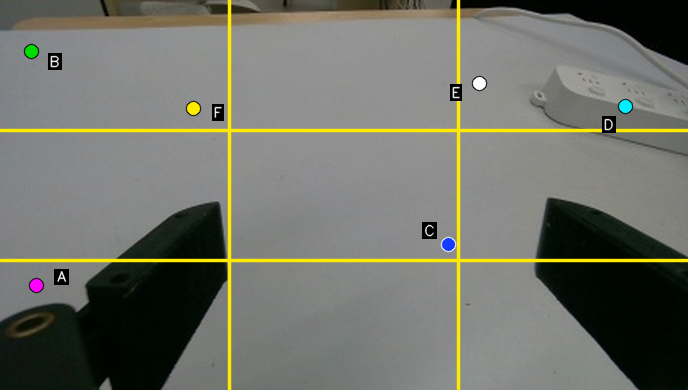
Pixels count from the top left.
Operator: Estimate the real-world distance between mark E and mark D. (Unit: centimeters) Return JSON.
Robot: {"estimate_cm": 12.9}
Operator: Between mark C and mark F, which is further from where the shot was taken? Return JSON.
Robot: {"estimate": "mark F"}
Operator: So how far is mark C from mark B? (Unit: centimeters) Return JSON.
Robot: {"estimate_cm": 38.6}
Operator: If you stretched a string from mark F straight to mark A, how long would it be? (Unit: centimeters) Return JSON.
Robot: {"estimate_cm": 16.1}
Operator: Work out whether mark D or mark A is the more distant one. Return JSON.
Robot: {"estimate": "mark D"}
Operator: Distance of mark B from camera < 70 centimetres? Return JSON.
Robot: {"estimate": true}
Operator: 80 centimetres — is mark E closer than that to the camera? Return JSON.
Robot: {"estimate": true}
